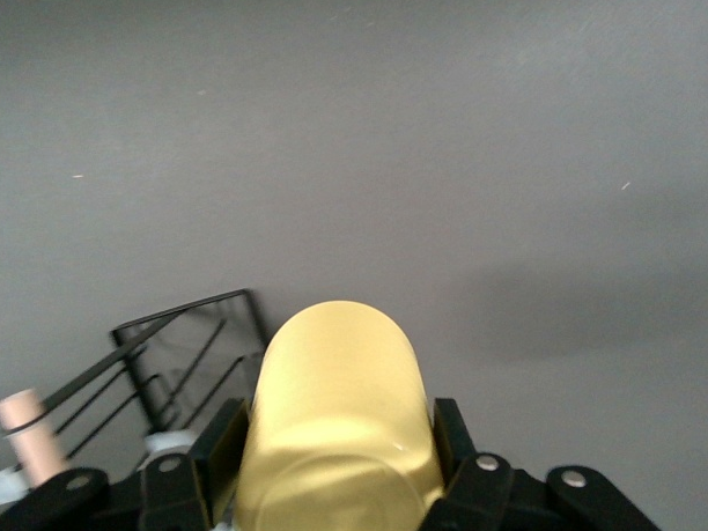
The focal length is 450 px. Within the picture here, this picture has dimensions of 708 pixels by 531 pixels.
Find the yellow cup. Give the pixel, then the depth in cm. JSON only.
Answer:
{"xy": [336, 427], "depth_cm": 11.7}

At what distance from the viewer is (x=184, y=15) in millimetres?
344

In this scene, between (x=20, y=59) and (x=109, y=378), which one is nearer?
(x=20, y=59)

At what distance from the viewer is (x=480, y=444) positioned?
1.334 ft

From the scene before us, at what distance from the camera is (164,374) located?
0.42 metres

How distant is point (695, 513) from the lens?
404 millimetres

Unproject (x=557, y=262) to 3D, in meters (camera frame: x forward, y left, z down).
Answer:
(0.363, -0.166, -0.003)

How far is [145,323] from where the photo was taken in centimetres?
40.6

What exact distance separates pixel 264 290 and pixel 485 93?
24.0cm

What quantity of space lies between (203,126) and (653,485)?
50.7 cm

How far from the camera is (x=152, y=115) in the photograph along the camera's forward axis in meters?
0.36

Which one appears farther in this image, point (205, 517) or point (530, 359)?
point (530, 359)

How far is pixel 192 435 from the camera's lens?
0.841ft

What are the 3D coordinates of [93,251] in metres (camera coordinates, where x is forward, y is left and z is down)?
(0.394, 0.229, -0.012)

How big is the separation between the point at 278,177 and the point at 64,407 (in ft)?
1.01

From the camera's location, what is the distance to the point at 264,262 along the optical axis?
384 millimetres

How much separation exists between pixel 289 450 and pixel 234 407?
0.04 meters

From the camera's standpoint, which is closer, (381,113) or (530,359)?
(381,113)
